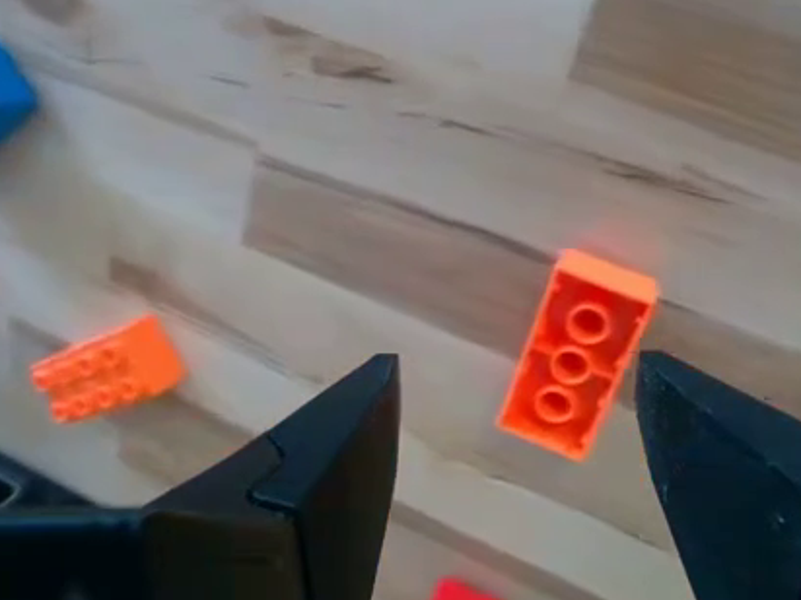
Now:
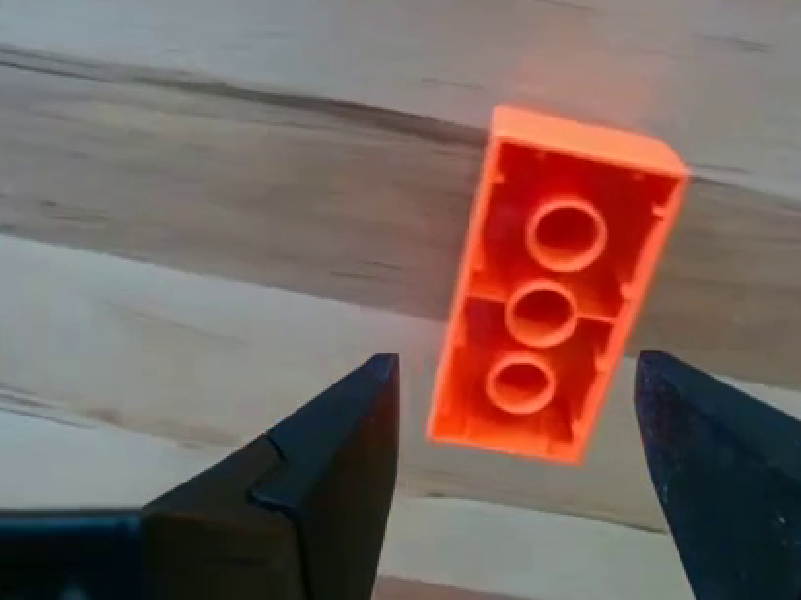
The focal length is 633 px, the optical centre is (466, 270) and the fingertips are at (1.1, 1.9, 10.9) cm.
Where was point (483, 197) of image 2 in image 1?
[546, 295]
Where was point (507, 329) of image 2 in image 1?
[550, 370]
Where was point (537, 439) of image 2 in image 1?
[561, 442]
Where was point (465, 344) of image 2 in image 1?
[526, 375]
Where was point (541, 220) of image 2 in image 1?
[575, 313]
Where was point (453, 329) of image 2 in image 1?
[521, 364]
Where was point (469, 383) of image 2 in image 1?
[525, 398]
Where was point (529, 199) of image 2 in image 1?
[571, 301]
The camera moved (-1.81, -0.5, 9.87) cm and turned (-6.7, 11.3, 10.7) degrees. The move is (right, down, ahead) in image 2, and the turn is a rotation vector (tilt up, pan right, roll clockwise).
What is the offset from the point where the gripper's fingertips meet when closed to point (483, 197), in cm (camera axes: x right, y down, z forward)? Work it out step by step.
Match in image 1: (546, 295)
Lens distortion: small
With the camera's turn undone = (546, 295) rotated by (6.7, -11.3, -10.7) degrees = (418, 218)
Disparity in x = 418 − 483 = -65 px
Pixels from centre = 418 − 466 = -48 px
Depth = (focal length × move right − pixels from centre × move ahead) / disparity = (633 × (-1.81) − (-48) × 9.87) / (-65) = (-1145.73 − (-473.76)) / (-65) = -671.97 / (-65) = 10.3 cm
Right of the camera = (x − centre x) × depth / focal length = (483 − 466) × 10.3 / 633 = 0.3 cm
Down from the camera = (y − centre y) × depth / focal length = (197 − 270) × 10.3 / 633 = -1.2 cm
Offset = (right, down, depth) − fingertips = (0.3, -1.2, 10.3) − (1.1, 1.9, 10.9) = (-0.8, -3.1, -0.6) cm
Between the fingers? no
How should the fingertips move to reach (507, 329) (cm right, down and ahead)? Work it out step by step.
Match in image 1: (550, 370)
Lens distortion: small
With the camera's turn undone = (550, 370) rotated by (6.7, -11.3, -10.7) degrees = (435, 289)
Disparity in x = 435 − 507 = -72 px
Pixels from centre = 435 − 466 = -31 px
Depth = (focal length × move right − pixels from centre × move ahead) / disparity = (633 × (-1.81) − (-31) × 9.87) / (-72) = (-1145.73 − (-305.97)) / (-72) = -839.76 / (-72) = 11.7 cm
Right of the camera = (x − centre x) × depth / focal length = (507 − 466) × 11.7 / 633 = 0.8 cm
Down from the camera = (y − centre y) × depth / focal length = (329 − 270) × 11.7 / 633 = 1.1 cm
Offset = (right, down, depth) − fingertips = (0.8, 1.1, 11.7) − (1.1, 1.9, 10.9) = (-0.3, -0.8, 0.8) cm
Between the fingers? maybe
